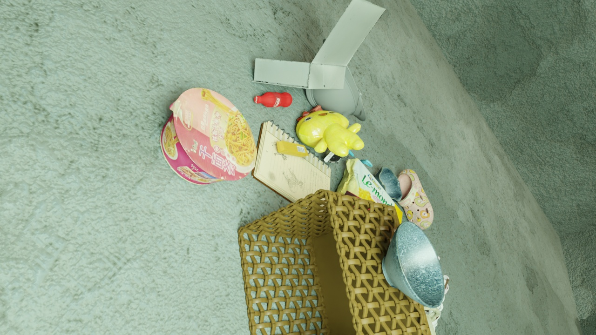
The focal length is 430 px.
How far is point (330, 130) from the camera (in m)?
0.981
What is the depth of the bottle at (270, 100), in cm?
101.1
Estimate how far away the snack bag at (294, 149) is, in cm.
95.9
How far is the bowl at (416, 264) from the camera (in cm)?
67.8
